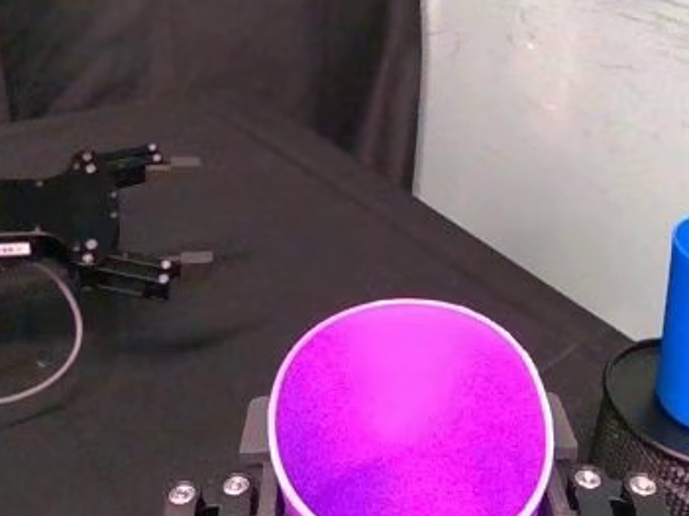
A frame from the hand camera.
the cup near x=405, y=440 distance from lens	17.7 cm
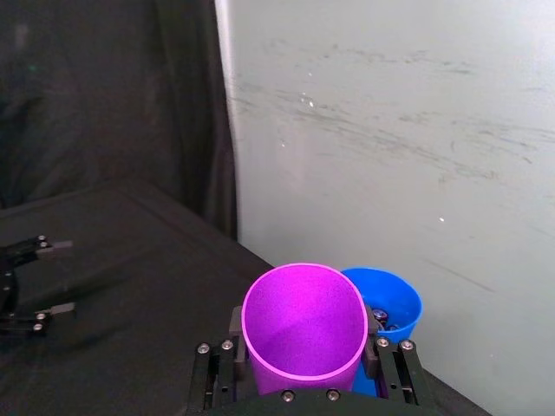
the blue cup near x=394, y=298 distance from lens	24.6 cm
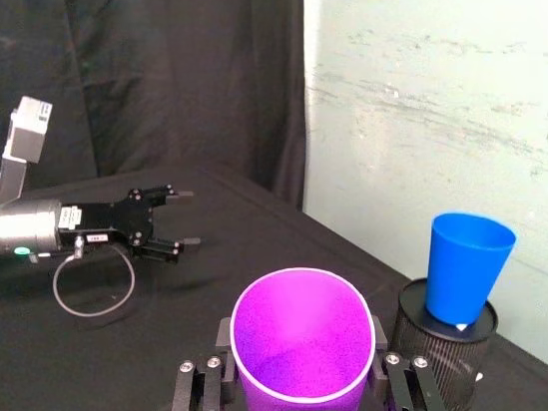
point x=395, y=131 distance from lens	83.5 cm
